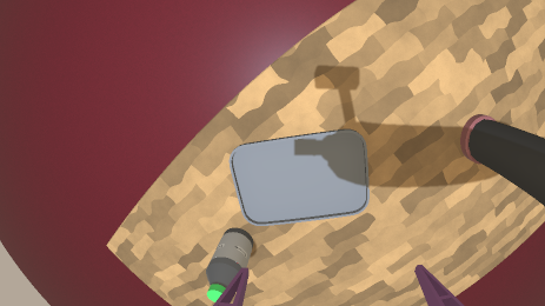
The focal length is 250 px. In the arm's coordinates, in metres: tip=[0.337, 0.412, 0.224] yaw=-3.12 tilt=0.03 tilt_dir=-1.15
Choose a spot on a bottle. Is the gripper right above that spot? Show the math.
Bottle: pixel (227, 260)
Spot straight below the gripper: (315, 136)
Error right in the image ≈ -0.132 m
Error up in the image ≈ -0.174 m
Image right, in the arm's axes = (cos(yaw), sin(yaw)) = (cos(-3.12), sin(-3.12)) = (-1.000, -0.022)
Image up, in the arm's axes = (-sin(yaw), cos(yaw)) = (0.022, -1.000)
Move = error right × image right + error up × image up = -0.132 × (-1.000, -0.022) + (-0.174) × (0.022, -1.000) = (0.128, 0.177) m
Goal = tip + move = (0.337, 0.412) + (0.128, 0.177) = (0.465, 0.589) m
Distance to move = √(0.128² + 0.177²) = 0.218 m
Lined up (within 0.02 m)? 0.218 ≥ 0.02, so no
